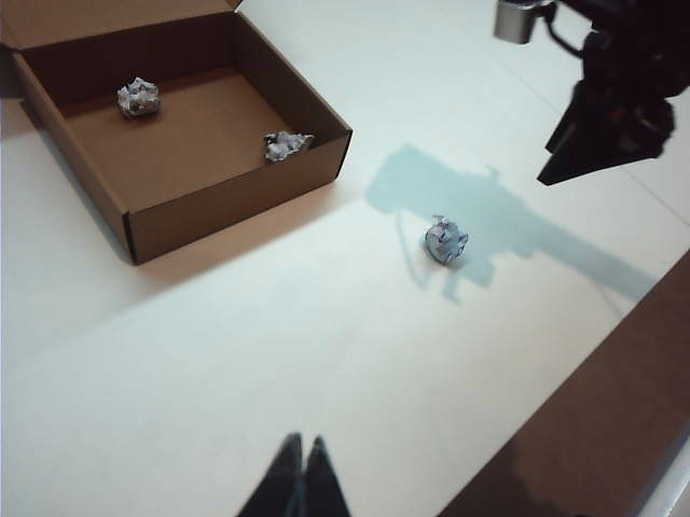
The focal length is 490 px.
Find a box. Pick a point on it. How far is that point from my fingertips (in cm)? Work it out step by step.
Where the fingertips would meet: at (306, 455), depth ≈ 9.5 cm
Box: at (178, 129), depth ≈ 47.0 cm
Ahead = object depth - fingertip depth = 47.0 - 9.5 = 37.5 cm
Right of the fingertips ≈ -15.9 cm
Down from the fingertips ≈ -16.3 cm
Distance = √(ahead² + right² + down²) = √(37.5² + (-15.9)² + (-16.3)²) = 43.9 cm
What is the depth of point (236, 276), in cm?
40.0
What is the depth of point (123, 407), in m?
0.33
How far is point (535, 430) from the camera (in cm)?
120.2
